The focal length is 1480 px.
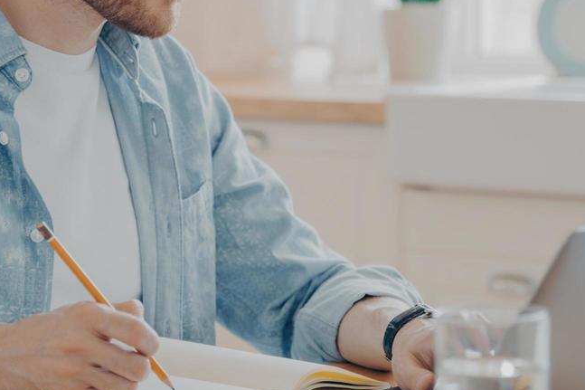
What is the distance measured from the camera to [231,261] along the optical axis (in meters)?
1.65

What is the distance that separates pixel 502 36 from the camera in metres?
3.31

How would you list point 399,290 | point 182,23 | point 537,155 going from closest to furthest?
point 399,290
point 537,155
point 182,23

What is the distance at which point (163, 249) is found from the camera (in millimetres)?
1551

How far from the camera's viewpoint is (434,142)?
2529 millimetres

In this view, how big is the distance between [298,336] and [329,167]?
1.22 m

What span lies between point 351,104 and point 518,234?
38 centimetres

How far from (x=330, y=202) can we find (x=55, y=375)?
1608 mm

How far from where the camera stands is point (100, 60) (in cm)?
160

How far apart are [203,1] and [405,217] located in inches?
37.2

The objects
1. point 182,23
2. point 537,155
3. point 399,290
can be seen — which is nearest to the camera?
point 399,290

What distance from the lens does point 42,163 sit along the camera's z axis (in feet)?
4.92

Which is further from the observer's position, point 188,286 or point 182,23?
point 182,23

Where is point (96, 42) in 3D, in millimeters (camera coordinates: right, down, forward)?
(-211, -164, 1597)

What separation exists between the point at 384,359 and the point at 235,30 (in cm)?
203

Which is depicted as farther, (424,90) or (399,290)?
(424,90)

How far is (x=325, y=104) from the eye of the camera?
2651mm

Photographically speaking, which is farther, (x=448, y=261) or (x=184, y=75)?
(x=448, y=261)

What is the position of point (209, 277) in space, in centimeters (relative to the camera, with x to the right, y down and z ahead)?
(-9, 9, 162)

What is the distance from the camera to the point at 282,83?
313 centimetres

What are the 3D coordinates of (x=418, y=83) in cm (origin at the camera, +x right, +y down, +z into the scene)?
(25, -22, 294)

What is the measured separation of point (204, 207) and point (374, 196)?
107cm

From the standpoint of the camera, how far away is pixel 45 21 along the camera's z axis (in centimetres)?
156
